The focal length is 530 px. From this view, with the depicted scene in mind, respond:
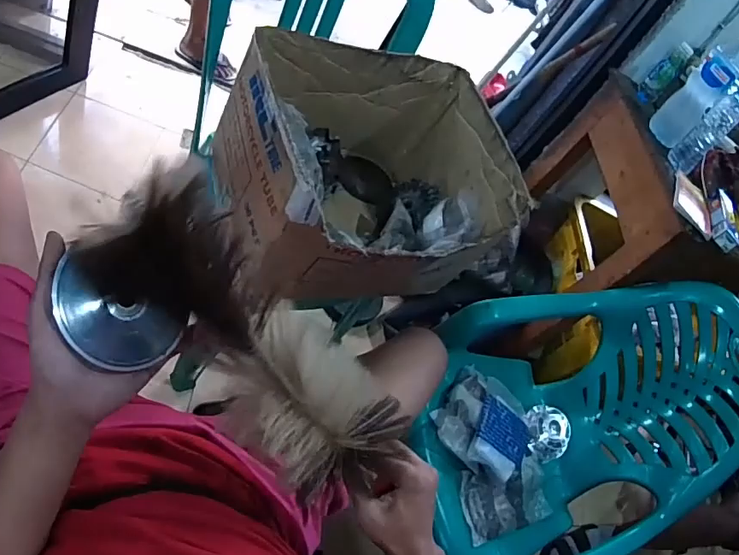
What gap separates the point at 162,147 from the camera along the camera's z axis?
1.310 meters

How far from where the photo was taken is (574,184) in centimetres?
165.3

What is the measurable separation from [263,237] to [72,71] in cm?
111.6

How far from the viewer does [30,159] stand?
1.190 metres

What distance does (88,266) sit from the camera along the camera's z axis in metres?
0.332

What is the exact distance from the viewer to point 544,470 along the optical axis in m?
1.074

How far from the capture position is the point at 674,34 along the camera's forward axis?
111.9 cm

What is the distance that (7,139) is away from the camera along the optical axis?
3.910 ft

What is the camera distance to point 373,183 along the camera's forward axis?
103.2cm

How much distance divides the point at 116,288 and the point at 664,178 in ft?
3.503

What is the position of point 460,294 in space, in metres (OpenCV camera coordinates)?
(0.276, 0.056, 1.588)

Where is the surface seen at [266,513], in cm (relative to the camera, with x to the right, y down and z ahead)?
(-9.2, 23.2, 46.5)

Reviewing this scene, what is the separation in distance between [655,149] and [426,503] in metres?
0.955

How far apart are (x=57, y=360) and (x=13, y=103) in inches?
52.22

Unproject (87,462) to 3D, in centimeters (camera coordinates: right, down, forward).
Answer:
(-24.0, 17.6, 39.8)

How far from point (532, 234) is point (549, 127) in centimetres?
34.3

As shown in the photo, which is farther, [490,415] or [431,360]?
[490,415]

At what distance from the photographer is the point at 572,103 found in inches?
57.49

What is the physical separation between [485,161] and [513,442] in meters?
0.550
